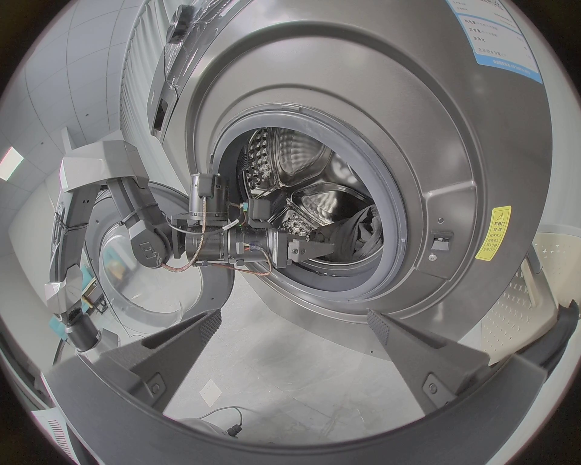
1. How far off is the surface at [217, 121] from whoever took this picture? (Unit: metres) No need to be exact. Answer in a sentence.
In this image, the depth of the surface at [217, 121] is roughly 0.18 m.
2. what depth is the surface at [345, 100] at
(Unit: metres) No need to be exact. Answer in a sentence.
The range from the camera to the surface at [345, 100] is 0.10 m.
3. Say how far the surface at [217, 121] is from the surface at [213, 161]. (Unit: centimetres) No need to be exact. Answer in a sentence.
The distance from the surface at [217, 121] to the surface at [213, 161] is 7 cm.
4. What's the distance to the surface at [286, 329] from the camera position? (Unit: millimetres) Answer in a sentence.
From where the picture was taken, the surface at [286, 329] is about 579 mm away.
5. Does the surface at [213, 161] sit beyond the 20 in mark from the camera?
no
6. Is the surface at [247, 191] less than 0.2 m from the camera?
no
